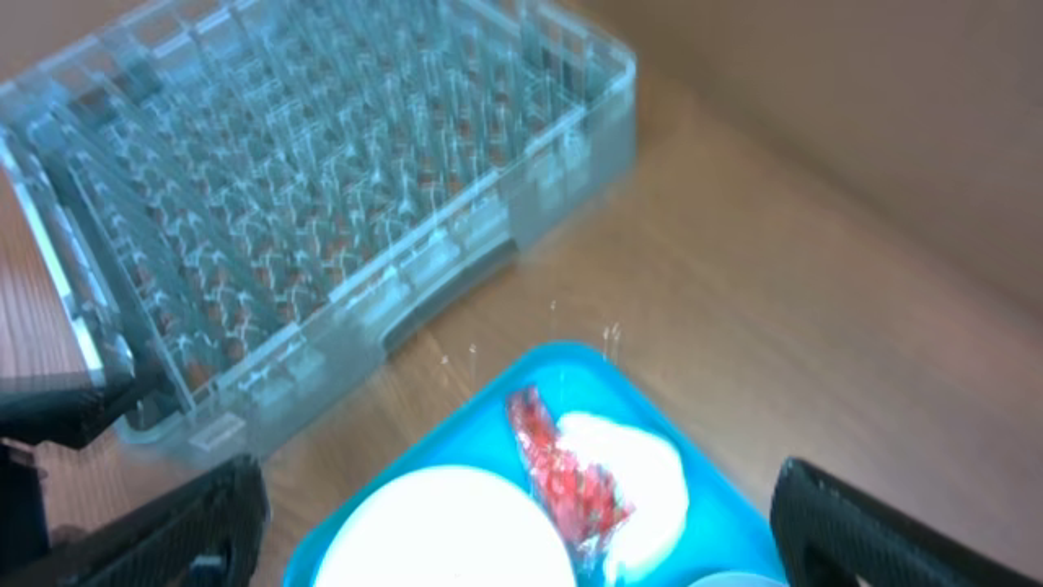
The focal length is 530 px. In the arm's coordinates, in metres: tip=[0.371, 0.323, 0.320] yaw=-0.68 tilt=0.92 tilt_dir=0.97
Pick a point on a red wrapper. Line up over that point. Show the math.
Red wrapper: at (574, 483)
Going straight down, the gripper lands at: (565, 550)
Gap right in the image ≈ 0.007 m
Gap up in the image ≈ 0.043 m
Image right, in the arm's axes = (cos(yaw), sin(yaw)) = (cos(-0.68), sin(-0.68)) = (0.778, -0.629)
Image up, in the arm's axes = (-sin(yaw), cos(yaw)) = (0.629, 0.778)
Move = gap right · image right + gap up · image up = 0.007 · (0.778, -0.629) + 0.043 · (0.629, 0.778) = (0.032, 0.029) m
Target = tip + move = (0.371, 0.323) + (0.032, 0.029) = (0.403, 0.352) m
Distance to move = √(0.032² + 0.029²) = 0.043 m
Already lined up (within 0.02 m)? 0.043 ≥ 0.02, so no
